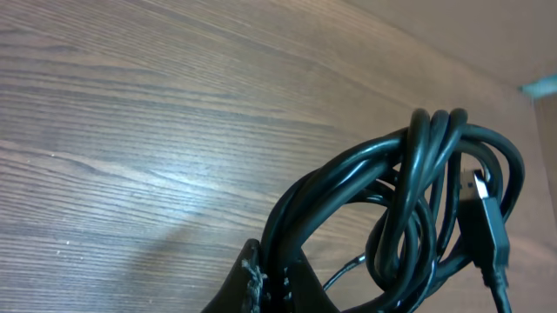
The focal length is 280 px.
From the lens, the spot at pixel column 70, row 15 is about 318 millimetres away.
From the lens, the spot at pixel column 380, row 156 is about 76 millimetres away.
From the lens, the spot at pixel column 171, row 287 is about 296 millimetres away.
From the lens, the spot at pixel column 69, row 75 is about 303 millimetres away.
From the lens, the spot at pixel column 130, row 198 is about 300 millimetres away.
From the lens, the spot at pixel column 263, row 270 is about 75 millimetres away.
